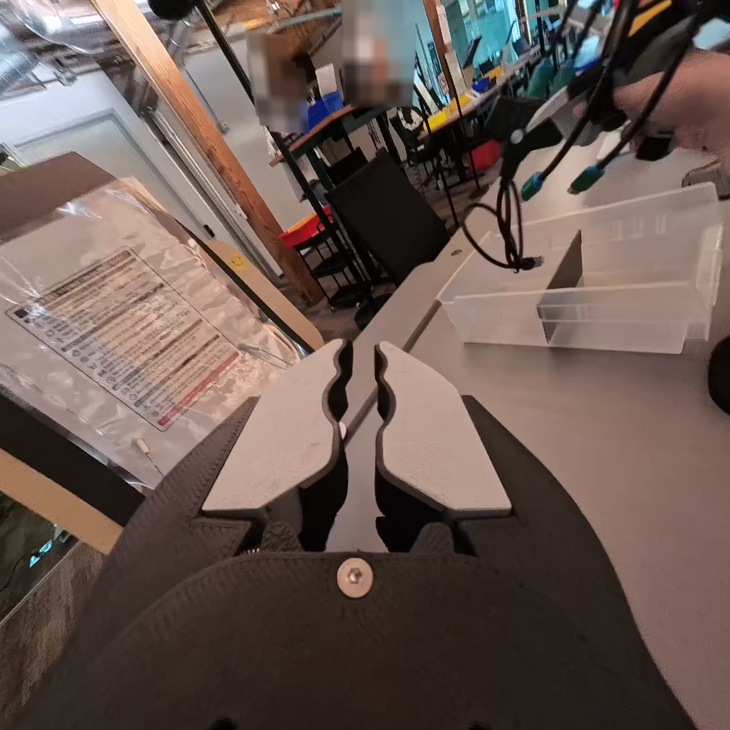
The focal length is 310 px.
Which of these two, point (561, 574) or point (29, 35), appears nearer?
point (561, 574)

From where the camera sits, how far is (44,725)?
39 millimetres

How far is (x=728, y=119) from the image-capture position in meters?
0.26

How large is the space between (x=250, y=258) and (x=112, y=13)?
2.60 m

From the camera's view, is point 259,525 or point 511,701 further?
point 259,525

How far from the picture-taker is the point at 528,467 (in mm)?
73

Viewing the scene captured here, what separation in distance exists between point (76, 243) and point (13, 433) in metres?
0.20

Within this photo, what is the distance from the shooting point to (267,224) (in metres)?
2.82

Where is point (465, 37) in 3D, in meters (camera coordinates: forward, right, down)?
(4.894, 1.613, -5.228)

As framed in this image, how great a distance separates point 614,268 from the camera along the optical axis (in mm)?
478

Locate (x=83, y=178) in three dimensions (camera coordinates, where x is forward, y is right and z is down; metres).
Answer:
(0.385, -0.354, -0.235)

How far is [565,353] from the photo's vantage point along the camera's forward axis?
1.363 feet

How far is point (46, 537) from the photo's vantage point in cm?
238.0

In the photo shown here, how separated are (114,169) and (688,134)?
4.36 m

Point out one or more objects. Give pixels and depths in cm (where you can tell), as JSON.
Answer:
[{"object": "thin lead", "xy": [505, 237], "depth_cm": 45.2}, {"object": "plastic-covered sign board", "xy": [118, 316], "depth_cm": 33.6}, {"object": "clear plastic divided bin", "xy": [640, 327]}]

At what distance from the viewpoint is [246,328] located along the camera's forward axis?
0.41 m

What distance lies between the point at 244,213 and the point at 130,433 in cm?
293.5

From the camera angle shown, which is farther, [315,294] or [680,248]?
[315,294]
